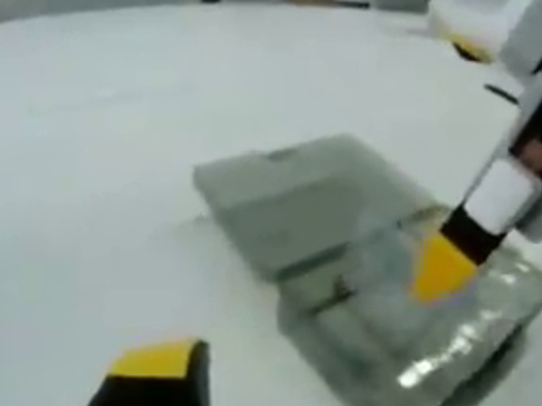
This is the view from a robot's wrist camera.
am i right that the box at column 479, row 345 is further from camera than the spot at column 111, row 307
No
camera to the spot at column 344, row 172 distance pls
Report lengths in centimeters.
34.0 cm
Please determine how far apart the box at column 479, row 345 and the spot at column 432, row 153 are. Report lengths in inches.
12.8 in
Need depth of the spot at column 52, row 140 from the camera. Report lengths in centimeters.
41.0 cm
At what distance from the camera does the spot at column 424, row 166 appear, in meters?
0.442 m
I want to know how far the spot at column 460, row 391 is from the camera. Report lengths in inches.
8.6 in
